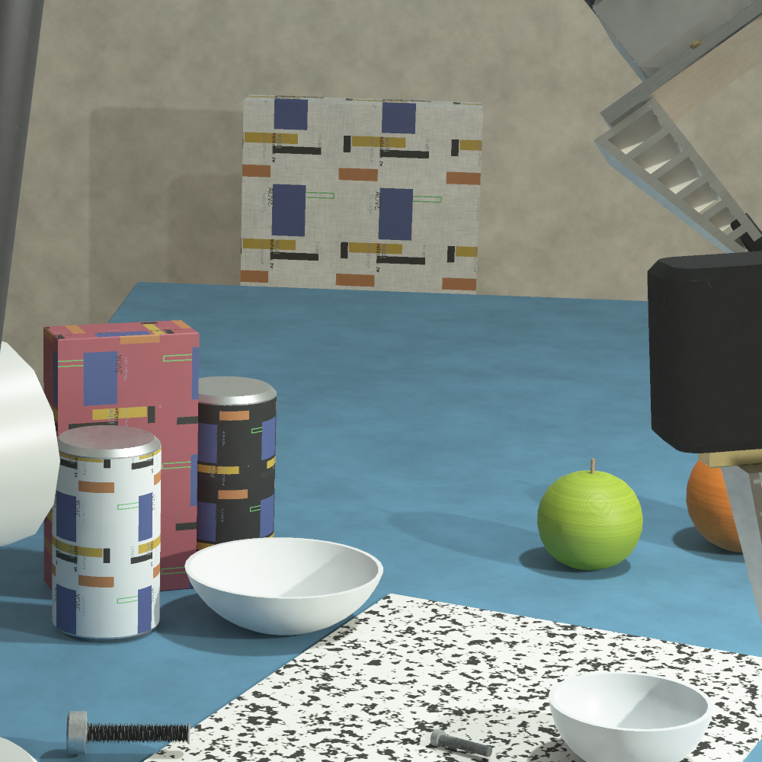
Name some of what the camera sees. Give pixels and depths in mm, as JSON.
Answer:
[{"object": "bowl", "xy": [629, 711], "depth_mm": 1325}, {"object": "bolt", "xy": [117, 733], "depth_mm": 1279}]

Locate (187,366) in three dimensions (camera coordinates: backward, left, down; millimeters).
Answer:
(-1528, 124, -9)

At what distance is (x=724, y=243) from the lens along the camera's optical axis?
744 mm

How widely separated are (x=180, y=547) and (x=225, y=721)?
238mm

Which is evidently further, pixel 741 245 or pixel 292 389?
pixel 292 389

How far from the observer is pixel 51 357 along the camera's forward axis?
151.3 centimetres

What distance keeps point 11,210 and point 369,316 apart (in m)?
1.777

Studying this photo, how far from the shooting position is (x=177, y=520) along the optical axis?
155.0 centimetres

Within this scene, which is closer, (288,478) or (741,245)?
(741,245)

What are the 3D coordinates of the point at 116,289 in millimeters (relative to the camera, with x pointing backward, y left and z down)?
(-4508, 497, -173)

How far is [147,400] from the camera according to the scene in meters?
1.524

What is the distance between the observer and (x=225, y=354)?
2.236m

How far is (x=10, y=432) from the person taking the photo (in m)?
1.111

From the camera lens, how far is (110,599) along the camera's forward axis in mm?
1448

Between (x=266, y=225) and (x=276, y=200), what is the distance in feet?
0.137

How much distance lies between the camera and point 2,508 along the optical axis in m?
1.116

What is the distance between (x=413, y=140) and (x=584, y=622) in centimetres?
220.6

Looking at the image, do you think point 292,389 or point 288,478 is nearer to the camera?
point 288,478
